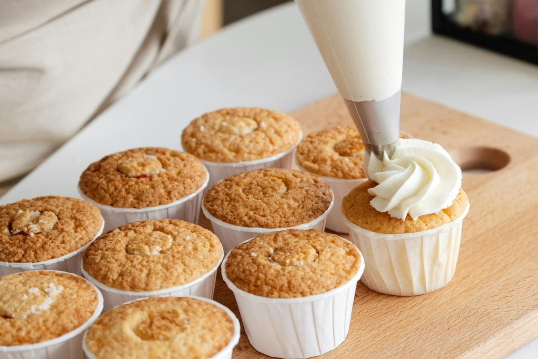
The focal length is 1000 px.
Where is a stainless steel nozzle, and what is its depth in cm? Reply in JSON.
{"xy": [377, 123], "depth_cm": 49.0}
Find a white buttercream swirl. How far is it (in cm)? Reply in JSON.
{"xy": [414, 179], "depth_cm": 49.6}
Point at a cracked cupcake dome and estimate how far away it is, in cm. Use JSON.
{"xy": [152, 256], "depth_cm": 48.8}
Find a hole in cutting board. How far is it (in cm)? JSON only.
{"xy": [480, 159], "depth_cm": 64.0}
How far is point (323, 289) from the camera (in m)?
0.462
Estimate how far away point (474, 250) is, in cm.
54.3
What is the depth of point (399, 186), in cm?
49.6
